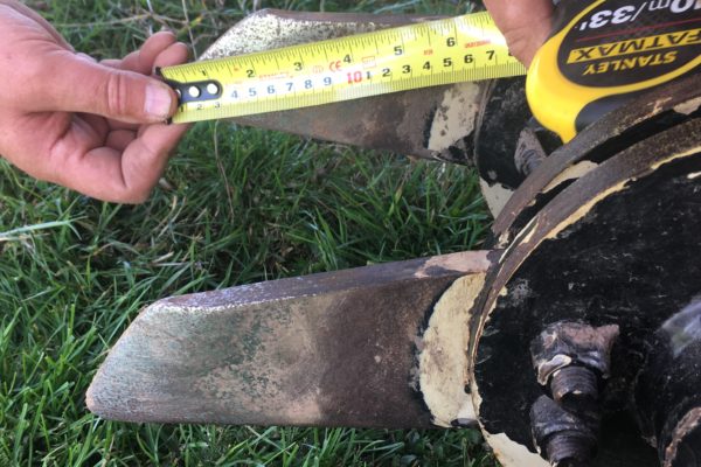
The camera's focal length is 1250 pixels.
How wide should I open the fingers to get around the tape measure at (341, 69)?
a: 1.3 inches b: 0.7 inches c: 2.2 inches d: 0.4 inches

a

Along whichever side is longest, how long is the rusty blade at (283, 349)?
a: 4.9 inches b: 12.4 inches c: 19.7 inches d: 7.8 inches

d

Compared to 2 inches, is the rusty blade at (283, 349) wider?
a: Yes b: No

a

